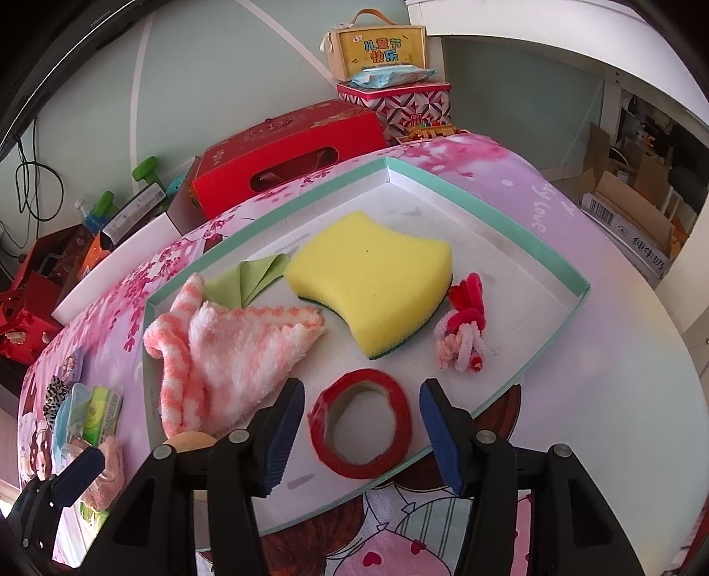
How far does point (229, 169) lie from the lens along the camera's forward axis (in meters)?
0.358

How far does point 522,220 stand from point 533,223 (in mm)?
11

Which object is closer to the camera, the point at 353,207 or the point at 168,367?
the point at 168,367

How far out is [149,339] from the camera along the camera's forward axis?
15.4 centimetres

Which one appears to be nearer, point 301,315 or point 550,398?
point 550,398

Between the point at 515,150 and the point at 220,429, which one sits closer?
the point at 220,429

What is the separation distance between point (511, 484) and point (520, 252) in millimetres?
166

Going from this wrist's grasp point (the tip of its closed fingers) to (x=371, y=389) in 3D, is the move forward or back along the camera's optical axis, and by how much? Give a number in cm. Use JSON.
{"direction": "forward", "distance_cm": 2.0}

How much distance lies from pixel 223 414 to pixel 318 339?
0.080 meters

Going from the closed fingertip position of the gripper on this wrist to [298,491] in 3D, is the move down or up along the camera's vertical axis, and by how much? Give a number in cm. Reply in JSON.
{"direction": "down", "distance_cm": 6.4}

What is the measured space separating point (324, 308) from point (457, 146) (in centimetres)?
29.5

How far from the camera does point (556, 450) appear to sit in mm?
63

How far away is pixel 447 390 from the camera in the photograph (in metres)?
0.143

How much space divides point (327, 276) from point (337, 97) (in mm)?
625

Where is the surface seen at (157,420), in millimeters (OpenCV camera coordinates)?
(-148, 79, 148)

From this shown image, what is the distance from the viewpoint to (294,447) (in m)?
0.143

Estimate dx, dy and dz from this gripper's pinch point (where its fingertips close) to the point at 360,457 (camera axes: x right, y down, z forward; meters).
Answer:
(0.000, 0.041, 0.003)

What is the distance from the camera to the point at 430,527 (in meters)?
0.103

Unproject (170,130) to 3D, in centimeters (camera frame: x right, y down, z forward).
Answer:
(-44.7, -43.2, 42.0)

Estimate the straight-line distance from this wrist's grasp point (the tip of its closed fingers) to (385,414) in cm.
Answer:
2.8

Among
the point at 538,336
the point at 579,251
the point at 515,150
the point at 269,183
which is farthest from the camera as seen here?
the point at 515,150

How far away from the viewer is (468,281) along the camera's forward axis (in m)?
0.151

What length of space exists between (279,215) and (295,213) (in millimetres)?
16

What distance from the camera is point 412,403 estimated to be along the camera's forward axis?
0.470ft

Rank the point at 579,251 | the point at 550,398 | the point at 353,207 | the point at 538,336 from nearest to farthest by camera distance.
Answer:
the point at 550,398 → the point at 538,336 → the point at 579,251 → the point at 353,207

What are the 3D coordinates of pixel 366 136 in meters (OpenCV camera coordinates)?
(0.012, -0.300, 0.394)

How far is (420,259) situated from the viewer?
14.7 centimetres
